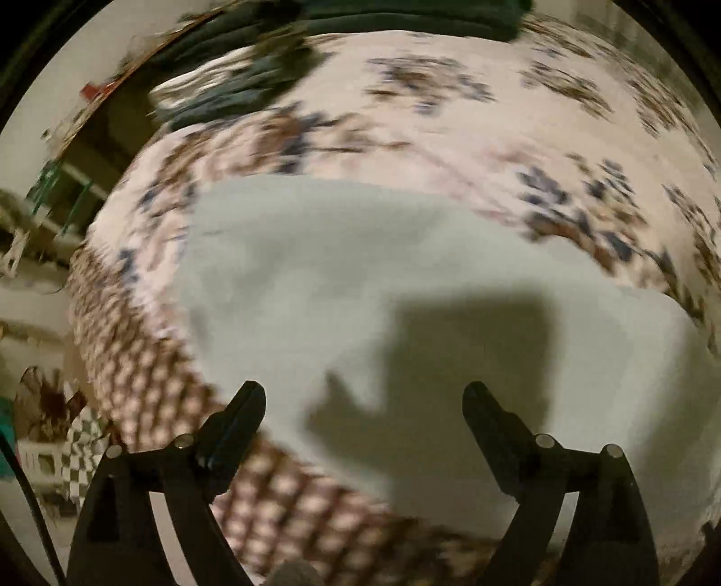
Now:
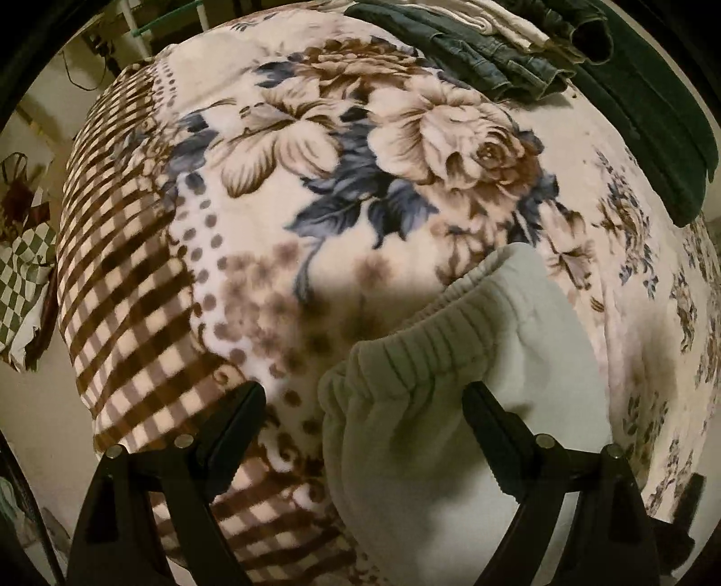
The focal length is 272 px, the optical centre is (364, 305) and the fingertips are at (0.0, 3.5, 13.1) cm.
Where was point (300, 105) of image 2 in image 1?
[164, 206]
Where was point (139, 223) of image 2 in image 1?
[119, 314]
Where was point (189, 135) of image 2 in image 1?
[123, 260]
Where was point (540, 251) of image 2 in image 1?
[310, 161]
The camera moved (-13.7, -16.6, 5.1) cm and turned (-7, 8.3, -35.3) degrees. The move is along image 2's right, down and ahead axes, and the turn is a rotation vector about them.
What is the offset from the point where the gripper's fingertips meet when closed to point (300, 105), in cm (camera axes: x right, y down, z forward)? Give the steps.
Match in image 1: (164, 206)
Lens distortion: too large to triangulate
Depth ≈ 20.1 cm
Right of the camera ≈ -6.0 cm
Down from the camera ≈ -18.8 cm
From the fingertips = (right, down, depth) - fingertips = (-6.0, -18.8, 20.1) - (0.0, 3.5, 13.1) = (-6.0, -22.3, 7.0) cm
If I closed now, would that point be between the fingertips? no
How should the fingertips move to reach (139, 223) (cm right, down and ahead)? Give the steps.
Match in image 1: (119, 314)
Lens distortion: too large to triangulate
Depth ≈ 16.0 cm
Right of the camera ≈ -18.5 cm
Down from the camera ≈ -6.7 cm
From the fingertips = (right, down, depth) - fingertips = (-18.5, -6.7, 16.0) - (0.0, 3.5, 13.1) = (-18.5, -10.2, 2.9) cm
If I closed now, would that point be between the fingertips? no
